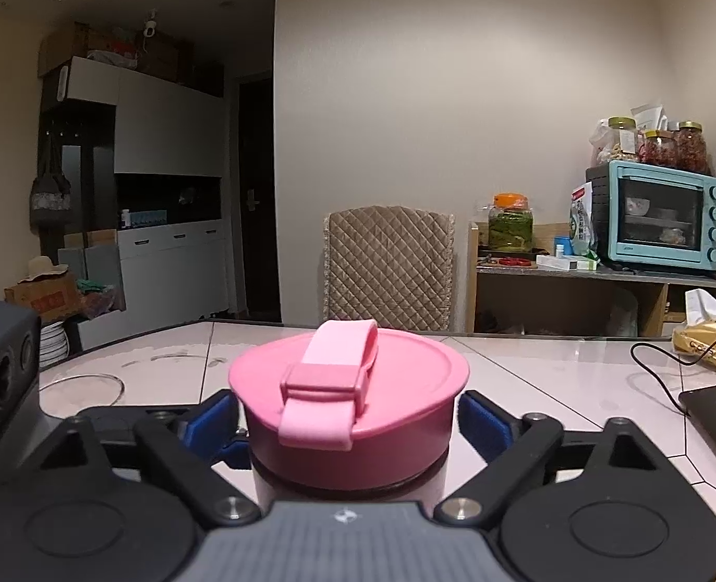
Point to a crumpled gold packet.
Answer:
(711, 346)

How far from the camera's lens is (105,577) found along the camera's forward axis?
0.031 m

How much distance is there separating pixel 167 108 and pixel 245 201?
107.2 centimetres

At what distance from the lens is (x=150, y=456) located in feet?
0.237

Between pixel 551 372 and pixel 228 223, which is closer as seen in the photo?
pixel 551 372

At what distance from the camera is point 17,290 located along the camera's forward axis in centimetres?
135.8

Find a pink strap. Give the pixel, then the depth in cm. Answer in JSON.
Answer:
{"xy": [333, 377], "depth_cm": 10.5}

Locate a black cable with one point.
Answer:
[654,370]

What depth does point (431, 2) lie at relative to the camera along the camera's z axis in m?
1.140

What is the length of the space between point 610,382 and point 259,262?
3.023m

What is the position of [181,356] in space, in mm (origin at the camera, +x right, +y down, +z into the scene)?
(-258, 95, 523)

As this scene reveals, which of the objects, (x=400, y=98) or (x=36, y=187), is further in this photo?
(x=36, y=187)

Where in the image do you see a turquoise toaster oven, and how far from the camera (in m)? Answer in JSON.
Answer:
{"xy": [659, 216], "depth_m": 0.871}

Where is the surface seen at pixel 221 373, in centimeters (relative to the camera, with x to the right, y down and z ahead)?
(-17.4, 10.5, 47.0)

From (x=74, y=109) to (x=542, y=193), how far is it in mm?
2412

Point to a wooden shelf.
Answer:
[602, 286]

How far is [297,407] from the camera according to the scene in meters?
0.099

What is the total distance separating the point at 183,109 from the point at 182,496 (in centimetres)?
297.1

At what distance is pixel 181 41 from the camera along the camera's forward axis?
7.133 feet

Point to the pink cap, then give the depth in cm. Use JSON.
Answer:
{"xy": [351, 401], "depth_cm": 10.1}

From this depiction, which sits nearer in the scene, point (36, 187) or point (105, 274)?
point (36, 187)

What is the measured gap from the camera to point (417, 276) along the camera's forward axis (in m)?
1.215

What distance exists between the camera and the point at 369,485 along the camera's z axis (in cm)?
10.9
